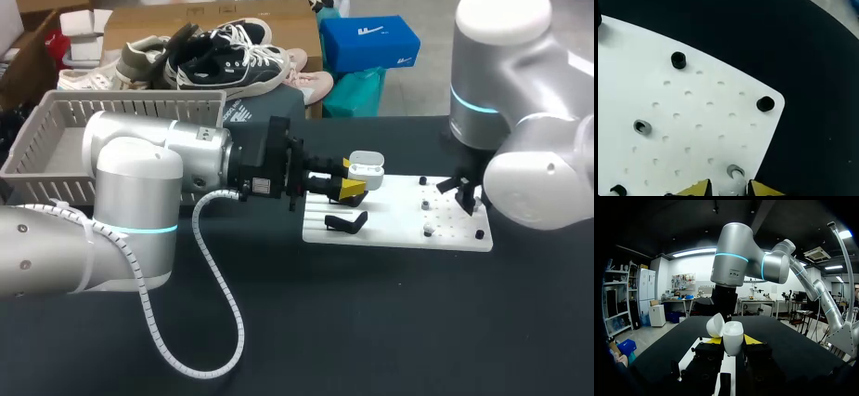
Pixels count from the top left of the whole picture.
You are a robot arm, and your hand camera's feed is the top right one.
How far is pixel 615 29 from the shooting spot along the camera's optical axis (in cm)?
12.9

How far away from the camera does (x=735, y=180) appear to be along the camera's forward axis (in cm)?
11.7

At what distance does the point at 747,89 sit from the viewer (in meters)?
0.140

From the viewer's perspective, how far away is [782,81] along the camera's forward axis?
0.158 metres

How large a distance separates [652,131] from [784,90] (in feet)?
0.419

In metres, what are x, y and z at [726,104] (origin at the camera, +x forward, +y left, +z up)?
(0.133, 0.002, -0.005)

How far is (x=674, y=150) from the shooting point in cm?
11.6

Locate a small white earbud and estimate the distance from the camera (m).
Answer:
(728, 191), 0.115 m

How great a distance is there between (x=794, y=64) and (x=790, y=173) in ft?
0.380

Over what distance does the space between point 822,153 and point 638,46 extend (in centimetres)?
21.8

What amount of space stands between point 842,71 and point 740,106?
6.53 inches

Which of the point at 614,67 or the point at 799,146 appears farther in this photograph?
the point at 799,146

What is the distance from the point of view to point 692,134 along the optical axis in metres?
0.122

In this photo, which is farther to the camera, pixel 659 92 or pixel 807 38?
pixel 807 38

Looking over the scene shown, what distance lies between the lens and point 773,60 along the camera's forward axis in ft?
0.532

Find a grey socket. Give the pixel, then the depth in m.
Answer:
(735,171), 0.118 m

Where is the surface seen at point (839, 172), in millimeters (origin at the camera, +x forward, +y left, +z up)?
(150, -139, -87)

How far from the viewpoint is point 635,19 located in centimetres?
14.3

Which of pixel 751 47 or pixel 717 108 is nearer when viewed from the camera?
pixel 717 108
